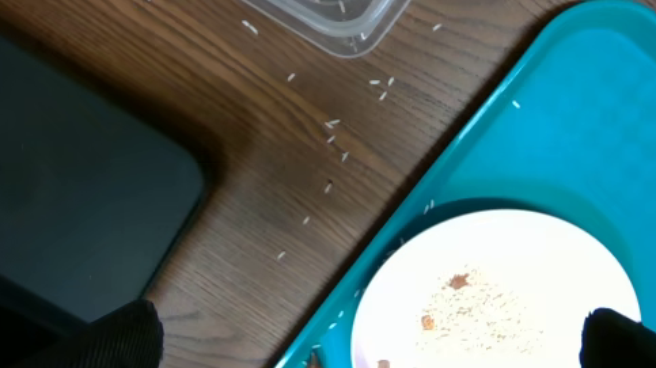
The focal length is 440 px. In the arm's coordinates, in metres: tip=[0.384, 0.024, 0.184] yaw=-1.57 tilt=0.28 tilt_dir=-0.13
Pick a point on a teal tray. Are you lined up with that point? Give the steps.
Teal tray: at (630, 148)
Spot straight below the gripper: (361, 168)
Error right in the image ≈ 0.171 m
Error up in the image ≈ 0.015 m
Image right, in the arm's axes = (cos(yaw), sin(yaw)) = (cos(-1.57), sin(-1.57)) = (0.001, -1.000)
Image up, in the arm's axes = (-sin(yaw), cos(yaw)) = (1.000, 0.001)
Move = error right × image right + error up × image up = 0.171 × (0.001, -1.000) + 0.015 × (1.000, 0.001) = (0.015, -0.171) m
Target = tip + move = (0.384, 0.024) + (0.015, -0.171) = (0.399, -0.147) m
Distance to move = √(0.015² + (-0.171)²) = 0.172 m
Lined up (within 0.02 m)? 0.172 ≥ 0.02, so no
